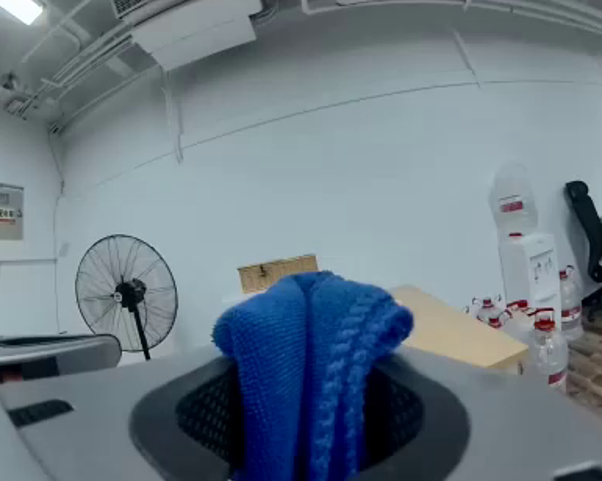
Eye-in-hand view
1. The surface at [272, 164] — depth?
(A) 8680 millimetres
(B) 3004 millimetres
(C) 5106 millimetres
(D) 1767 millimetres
D
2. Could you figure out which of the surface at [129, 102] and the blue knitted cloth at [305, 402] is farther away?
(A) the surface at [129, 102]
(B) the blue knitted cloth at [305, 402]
A
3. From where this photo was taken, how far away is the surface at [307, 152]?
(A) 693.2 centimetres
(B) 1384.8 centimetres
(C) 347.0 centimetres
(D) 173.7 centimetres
D
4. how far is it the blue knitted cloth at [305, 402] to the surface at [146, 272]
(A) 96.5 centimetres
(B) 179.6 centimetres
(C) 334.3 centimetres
B
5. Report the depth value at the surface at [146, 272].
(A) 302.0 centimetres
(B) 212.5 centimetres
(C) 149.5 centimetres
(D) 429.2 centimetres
C
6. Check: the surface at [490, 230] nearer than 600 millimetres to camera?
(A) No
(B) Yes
A
